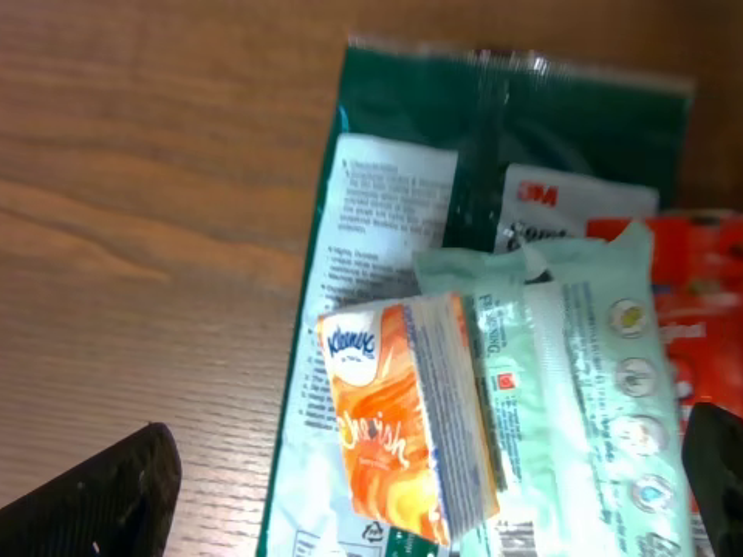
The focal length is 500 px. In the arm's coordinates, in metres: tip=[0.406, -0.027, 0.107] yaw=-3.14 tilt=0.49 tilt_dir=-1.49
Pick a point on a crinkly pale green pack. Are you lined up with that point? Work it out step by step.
Crinkly pale green pack: at (575, 378)
Going straight down, the gripper lands at: (425, 406)
Gap right in the image ≈ 0.048 m
Gap up in the image ≈ 0.006 m
Image right, in the arm's axes = (cos(yaw), sin(yaw)) = (cos(-3.14), sin(-3.14)) = (-1.000, -0.002)
Image up, in the arm's axes = (-sin(yaw), cos(yaw)) = (0.002, -1.000)
Move = gap right * image right + gap up * image up = 0.048 * (-1.000, -0.002) + 0.006 * (0.002, -1.000) = (-0.048, -0.006) m
Goal = tip + move = (0.406, -0.027) + (-0.048, -0.006) = (0.358, -0.033) m
Length of the move = sqrt((-0.048)^2 + (-0.006)^2) = 0.048 m
Lined up (within 0.02 m)? 0.048 >= 0.02, so no
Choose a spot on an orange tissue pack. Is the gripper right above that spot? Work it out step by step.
Orange tissue pack: at (393, 342)
Going straight down, the gripper lands at: (425, 406)
Gap right in the image ≈ -0.010 m
Gap up in the image ≈ 0.018 m
Image right, in the arm's axes = (cos(yaw), sin(yaw)) = (cos(-3.14), sin(-3.14)) = (-1.000, -0.002)
Image up, in the arm's axes = (-sin(yaw), cos(yaw)) = (0.002, -1.000)
Move = gap right * image right + gap up * image up = -0.010 * (-1.000, -0.002) + 0.018 * (0.002, -1.000) = (0.010, -0.018) m
Goal = tip + move = (0.406, -0.027) + (0.010, -0.018) = (0.416, -0.045) m
Length of the move = sqrt(0.010^2 + (-0.018)^2) = 0.021 m
Lined up (within 0.02 m)? 0.021 >= 0.02, so no
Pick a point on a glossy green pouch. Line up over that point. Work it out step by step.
Glossy green pouch: at (465, 126)
Going straight down, the gripper lands at: (425, 406)
Gap right in the image ≈ 0.013 m
Gap up in the image ≈ 0.101 m
Image right, in the arm's axes = (cos(yaw), sin(yaw)) = (cos(-3.14), sin(-3.14)) = (-1.000, -0.002)
Image up, in the arm's axes = (-sin(yaw), cos(yaw)) = (0.002, -1.000)
Move = gap right * image right + gap up * image up = 0.013 * (-1.000, -0.002) + 0.101 * (0.002, -1.000) = (-0.013, -0.101) m
Goal = tip + move = (0.406, -0.027) + (-0.013, -0.101) = (0.393, -0.128) m
Length of the move = sqrt((-0.013)^2 + (-0.101)^2) = 0.102 m
Lined up before moving (within 0.02 m)? 0.102 >= 0.02, so no
